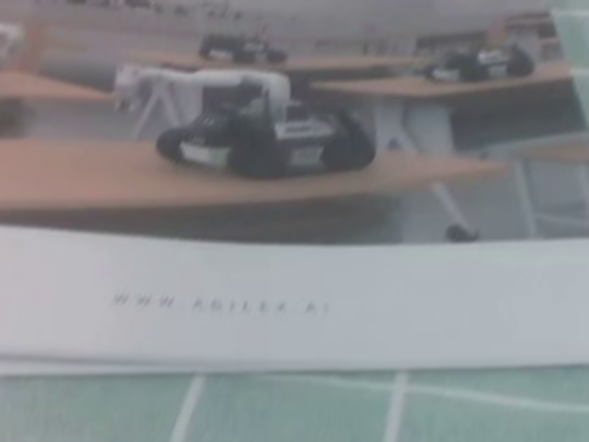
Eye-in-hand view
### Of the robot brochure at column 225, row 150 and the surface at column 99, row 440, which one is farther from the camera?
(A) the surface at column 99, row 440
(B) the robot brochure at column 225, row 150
B

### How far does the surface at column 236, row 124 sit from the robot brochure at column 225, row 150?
1.5 centimetres.

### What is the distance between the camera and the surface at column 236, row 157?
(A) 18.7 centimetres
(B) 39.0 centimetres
B

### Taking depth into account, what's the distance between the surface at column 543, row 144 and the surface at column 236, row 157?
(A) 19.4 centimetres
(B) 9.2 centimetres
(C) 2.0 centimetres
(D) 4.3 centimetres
B

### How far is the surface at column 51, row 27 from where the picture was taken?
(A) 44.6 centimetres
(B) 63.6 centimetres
A

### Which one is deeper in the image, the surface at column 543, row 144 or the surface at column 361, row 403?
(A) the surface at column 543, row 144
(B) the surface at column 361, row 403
A

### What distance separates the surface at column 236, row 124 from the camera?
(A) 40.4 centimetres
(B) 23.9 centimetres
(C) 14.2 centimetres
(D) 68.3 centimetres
A

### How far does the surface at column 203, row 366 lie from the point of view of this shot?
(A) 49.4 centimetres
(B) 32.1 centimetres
B

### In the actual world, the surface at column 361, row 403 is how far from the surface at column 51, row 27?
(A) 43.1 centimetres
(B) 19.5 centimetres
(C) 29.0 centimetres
B

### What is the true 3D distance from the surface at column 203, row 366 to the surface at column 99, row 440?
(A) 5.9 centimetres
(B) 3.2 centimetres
B

